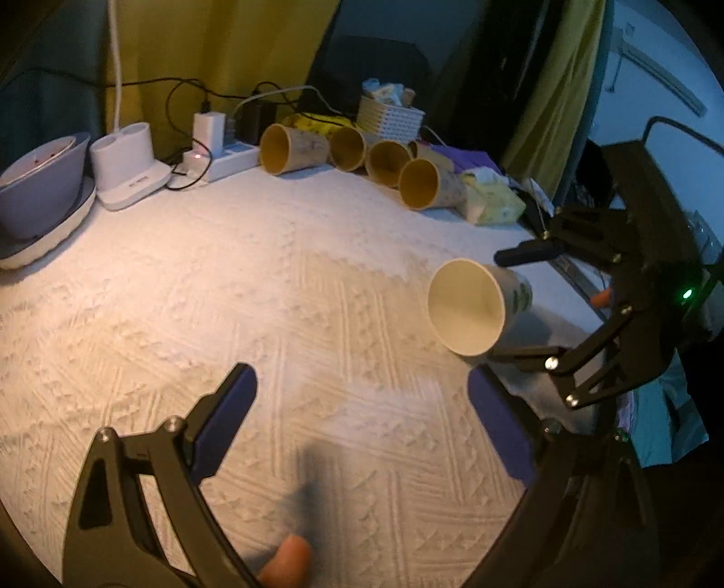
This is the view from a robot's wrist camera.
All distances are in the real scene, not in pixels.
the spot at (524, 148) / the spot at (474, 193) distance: 84 centimeters
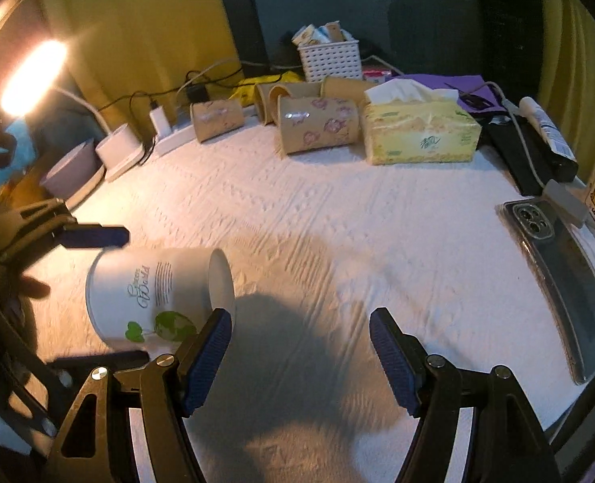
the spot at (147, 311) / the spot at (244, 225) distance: 13 centimeters
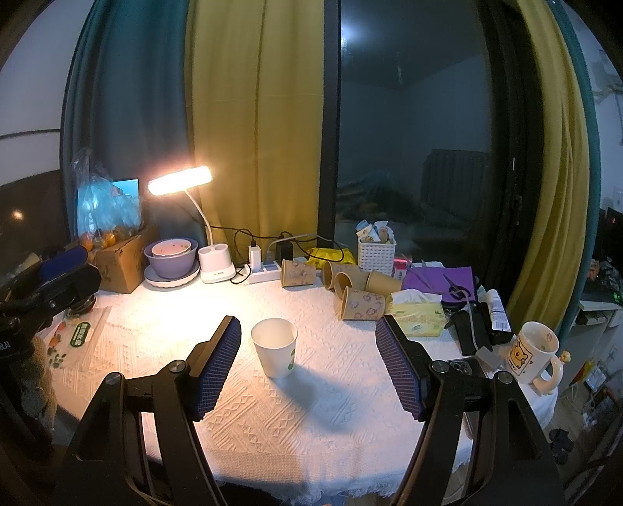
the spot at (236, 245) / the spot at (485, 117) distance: 126 centimeters
